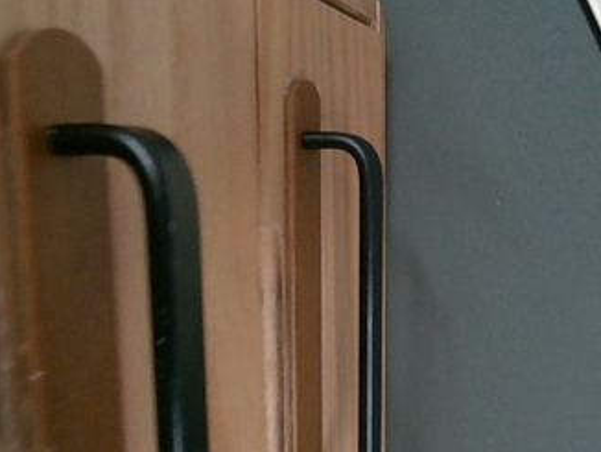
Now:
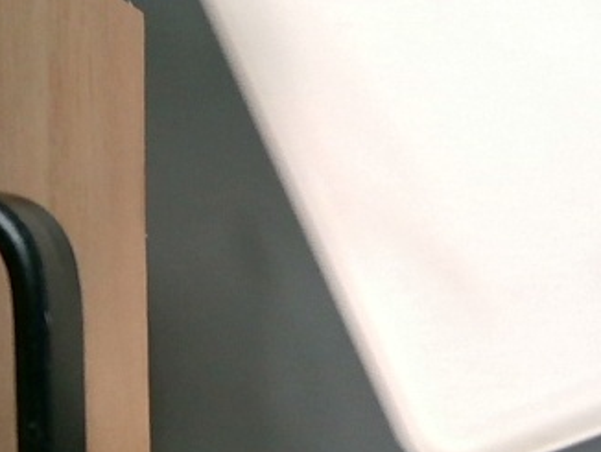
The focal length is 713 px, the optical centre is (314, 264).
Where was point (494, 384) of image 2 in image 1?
out of view
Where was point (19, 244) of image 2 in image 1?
moved
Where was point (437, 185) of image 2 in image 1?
out of view
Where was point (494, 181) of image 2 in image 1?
out of view
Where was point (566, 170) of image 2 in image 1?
out of view
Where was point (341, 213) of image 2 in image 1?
out of view
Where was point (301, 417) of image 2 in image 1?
out of view
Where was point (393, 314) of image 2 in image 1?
out of view
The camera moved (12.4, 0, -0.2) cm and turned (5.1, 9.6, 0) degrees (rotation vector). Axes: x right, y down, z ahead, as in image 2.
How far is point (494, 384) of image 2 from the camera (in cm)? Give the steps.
Match in image 1: out of view, so can't triangulate
Estimated depth ≈ 37.0 cm
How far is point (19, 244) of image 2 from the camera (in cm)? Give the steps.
Match in image 1: it moved, so can't triangulate
Estimated depth ≈ 12.2 cm
